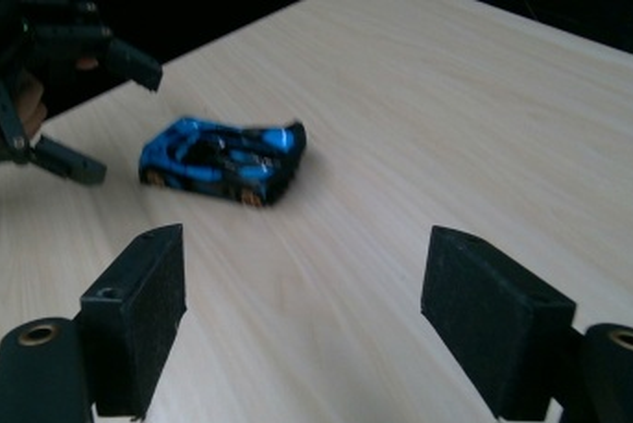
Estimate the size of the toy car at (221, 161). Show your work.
Actual size ~ 13.2 cm
Edge pixels: (141, 158), (298, 164)
Apparent size = sqrt((298 - 141)**2 + (164 - 158)**2) = 157 px
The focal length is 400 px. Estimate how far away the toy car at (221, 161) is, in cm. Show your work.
Depth = focal length * actual size / apparent size = 400 * 13.2 / 157 = 33.6 cm
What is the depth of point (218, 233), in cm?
29.8
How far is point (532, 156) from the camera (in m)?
0.288
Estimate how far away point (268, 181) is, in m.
0.294
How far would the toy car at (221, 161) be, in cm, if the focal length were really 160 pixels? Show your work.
Depth = focal length * actual size / apparent size = 160 * 13.2 / 157 = 13.5 cm
